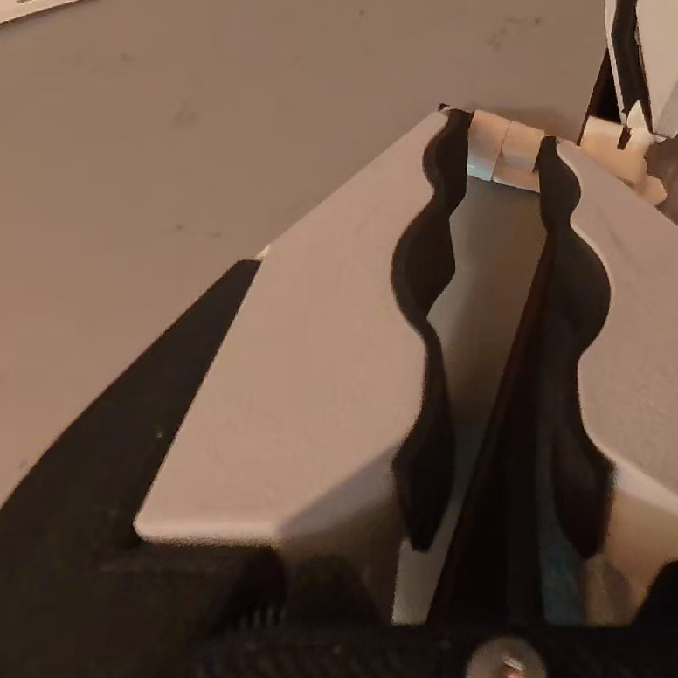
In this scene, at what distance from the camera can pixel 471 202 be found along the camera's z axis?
151 mm

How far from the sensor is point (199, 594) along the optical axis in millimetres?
69

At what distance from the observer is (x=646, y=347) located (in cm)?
7.9

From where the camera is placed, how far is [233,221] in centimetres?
16.3

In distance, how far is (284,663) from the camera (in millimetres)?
59

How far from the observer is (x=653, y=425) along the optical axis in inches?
2.79
